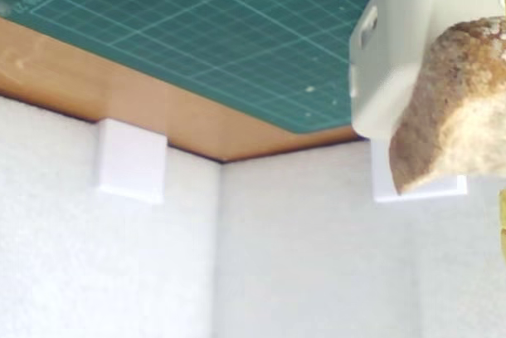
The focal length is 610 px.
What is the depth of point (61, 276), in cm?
47.8
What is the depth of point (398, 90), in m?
0.28
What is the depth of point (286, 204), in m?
0.56
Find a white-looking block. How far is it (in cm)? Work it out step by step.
Position in the image: (130, 149)
Edge pixels: (127, 197), (132, 125)
Size in the image = √((132 - 127)² + (197 - 125)²) = 72 px
Actual size ≈ 6.2 cm
Depth = focal length × actual size / size in the image = 610 × 6.2 / 72 = 52.5 cm
